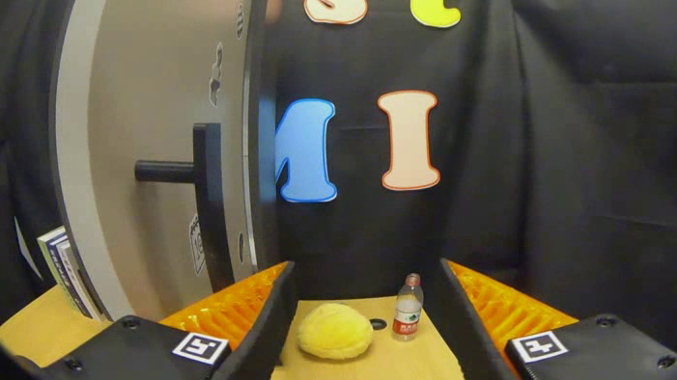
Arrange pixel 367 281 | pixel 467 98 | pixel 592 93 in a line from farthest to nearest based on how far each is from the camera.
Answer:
pixel 367 281 > pixel 467 98 > pixel 592 93

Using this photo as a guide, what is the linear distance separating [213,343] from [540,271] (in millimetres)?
921

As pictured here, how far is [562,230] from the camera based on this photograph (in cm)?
68.2

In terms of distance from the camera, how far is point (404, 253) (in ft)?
3.099

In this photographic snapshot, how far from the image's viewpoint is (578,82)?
0.589m

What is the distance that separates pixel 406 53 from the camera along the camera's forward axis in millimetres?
790

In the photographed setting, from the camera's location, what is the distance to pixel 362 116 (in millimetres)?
840

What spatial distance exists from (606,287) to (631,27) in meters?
0.752

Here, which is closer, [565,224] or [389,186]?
[565,224]

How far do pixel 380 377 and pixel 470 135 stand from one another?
746 millimetres

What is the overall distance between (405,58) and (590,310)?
3.211 ft

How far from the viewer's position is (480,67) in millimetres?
771

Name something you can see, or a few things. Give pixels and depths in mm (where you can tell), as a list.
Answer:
- pale shoe cabinet door (171,103)
- small bottle (408,307): 663 mm
- yellow slipper-like shoe (333,330): 643 mm
- dark bar handle (180,173)

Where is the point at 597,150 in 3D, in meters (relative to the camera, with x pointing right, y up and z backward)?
(0.629, 0.083, -0.582)

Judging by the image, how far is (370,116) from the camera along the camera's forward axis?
0.840 m

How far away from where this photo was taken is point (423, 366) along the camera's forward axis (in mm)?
578

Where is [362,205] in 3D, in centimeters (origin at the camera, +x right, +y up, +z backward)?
(6.8, -5.3, -90.5)

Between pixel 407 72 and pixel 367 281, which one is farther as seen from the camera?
pixel 367 281
